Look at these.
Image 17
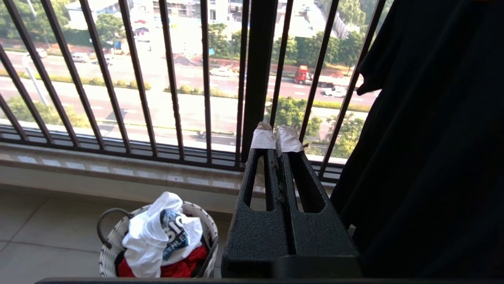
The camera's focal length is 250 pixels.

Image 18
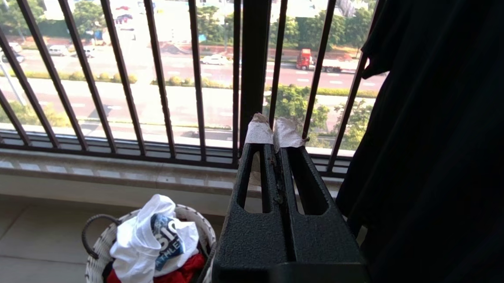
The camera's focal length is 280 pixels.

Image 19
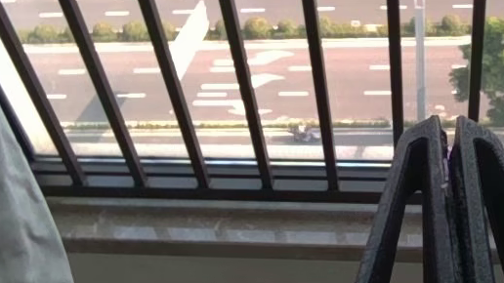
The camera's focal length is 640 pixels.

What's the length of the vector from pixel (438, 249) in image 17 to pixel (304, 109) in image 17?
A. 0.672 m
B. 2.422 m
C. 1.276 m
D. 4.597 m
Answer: A.
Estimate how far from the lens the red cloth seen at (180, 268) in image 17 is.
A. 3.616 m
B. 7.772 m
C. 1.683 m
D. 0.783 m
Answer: D.
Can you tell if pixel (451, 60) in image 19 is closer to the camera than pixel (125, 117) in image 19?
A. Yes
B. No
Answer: A.
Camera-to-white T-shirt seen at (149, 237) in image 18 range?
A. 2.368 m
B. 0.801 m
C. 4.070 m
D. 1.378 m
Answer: B.
